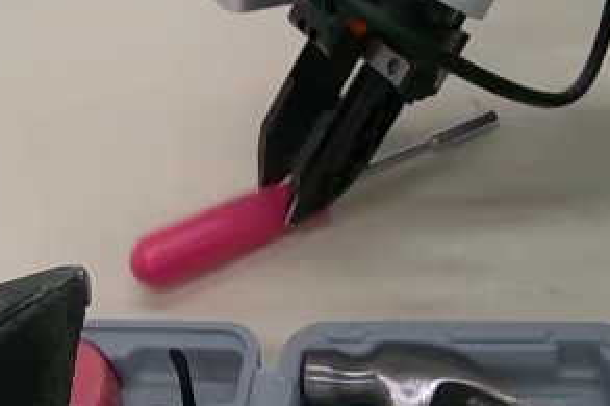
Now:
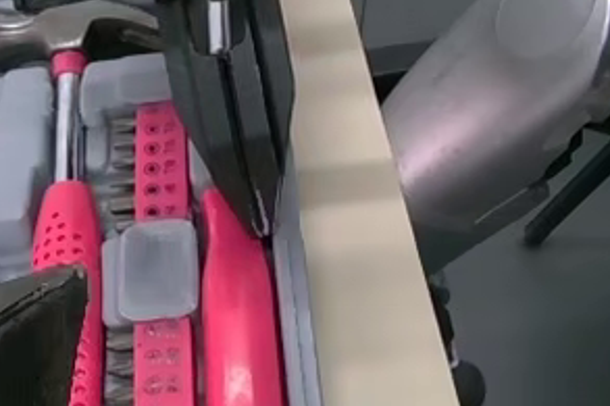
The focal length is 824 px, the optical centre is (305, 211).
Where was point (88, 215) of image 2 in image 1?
out of view
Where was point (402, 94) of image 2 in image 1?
out of view
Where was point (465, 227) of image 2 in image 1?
out of view
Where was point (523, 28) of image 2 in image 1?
out of view
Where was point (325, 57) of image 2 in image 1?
out of view
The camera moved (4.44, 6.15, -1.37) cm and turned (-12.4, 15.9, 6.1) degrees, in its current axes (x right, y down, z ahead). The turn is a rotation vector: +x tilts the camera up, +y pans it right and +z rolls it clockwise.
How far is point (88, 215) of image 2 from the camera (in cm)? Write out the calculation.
Same point in image 1: out of view, so can't triangulate
Depth by eye ≈ 24.3 cm
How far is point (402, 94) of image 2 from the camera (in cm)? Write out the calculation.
Same point in image 1: out of view, so can't triangulate
Depth by eye ≈ 44.5 cm
